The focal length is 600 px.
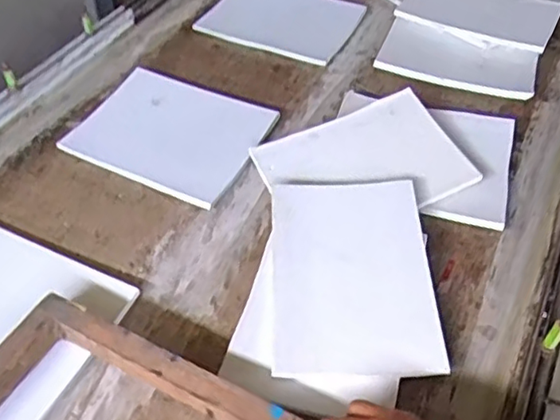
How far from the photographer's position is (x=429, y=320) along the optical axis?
69.3 centimetres

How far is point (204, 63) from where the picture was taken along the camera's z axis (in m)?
1.055

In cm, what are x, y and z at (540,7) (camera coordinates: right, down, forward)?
(46.0, -35.7, 106.8)

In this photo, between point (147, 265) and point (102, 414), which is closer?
point (102, 414)

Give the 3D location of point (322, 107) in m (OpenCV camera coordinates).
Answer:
(0.067, -0.163, 0.967)

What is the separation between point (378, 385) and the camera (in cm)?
64.0

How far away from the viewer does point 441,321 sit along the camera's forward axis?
2.288ft

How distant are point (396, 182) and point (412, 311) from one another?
17.8cm

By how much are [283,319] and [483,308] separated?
9.45 inches

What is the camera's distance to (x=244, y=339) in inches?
26.67

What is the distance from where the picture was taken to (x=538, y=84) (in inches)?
38.16

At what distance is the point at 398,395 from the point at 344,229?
0.215 metres

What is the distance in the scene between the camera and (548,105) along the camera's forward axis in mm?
943

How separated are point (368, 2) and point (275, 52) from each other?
0.232 metres

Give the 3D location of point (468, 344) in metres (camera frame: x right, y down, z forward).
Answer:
(0.214, 0.152, 0.683)

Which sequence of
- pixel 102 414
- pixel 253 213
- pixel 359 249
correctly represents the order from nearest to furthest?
pixel 102 414 → pixel 359 249 → pixel 253 213

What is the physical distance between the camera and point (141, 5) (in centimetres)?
109.7

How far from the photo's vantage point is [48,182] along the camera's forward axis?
844mm

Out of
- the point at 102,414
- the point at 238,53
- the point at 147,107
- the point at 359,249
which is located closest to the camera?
the point at 102,414

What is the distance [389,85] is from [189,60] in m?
0.348

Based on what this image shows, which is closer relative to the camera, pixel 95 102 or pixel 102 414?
pixel 102 414

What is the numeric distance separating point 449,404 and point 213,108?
547 millimetres

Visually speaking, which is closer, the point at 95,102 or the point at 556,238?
the point at 556,238
